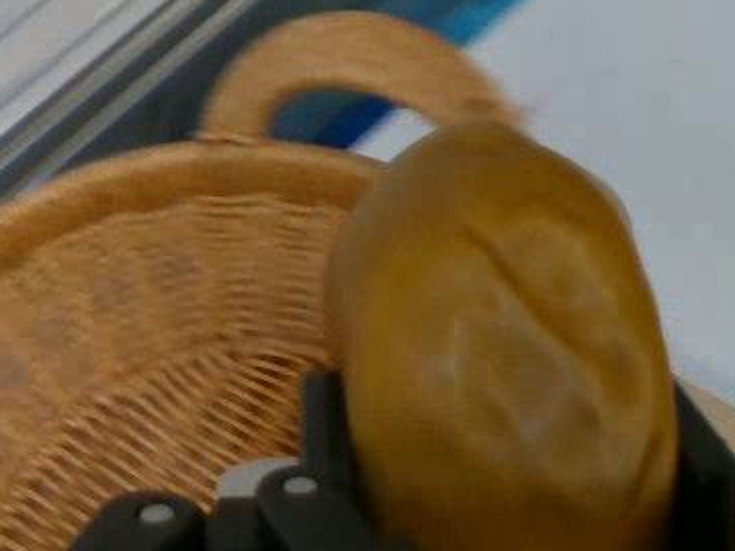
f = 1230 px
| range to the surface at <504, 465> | 5.8 inches |
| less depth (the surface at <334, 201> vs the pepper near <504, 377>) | the pepper near <504, 377> |
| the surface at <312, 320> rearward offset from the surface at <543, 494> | 11.1 inches |
